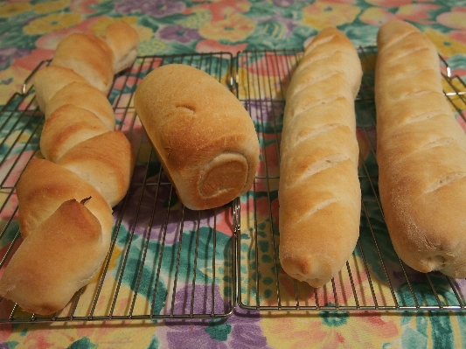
Q: Where along the depth axis is the baked bread roll at pixel <320, 162>, counting from the camera? Give it in cm. Leave out the unit.
A: 54.9
Q: How wide does the hand have to open to take the baked bread roll at pixel <320, 162>? Give it in cm. Leave out the unit.
A: 7.4
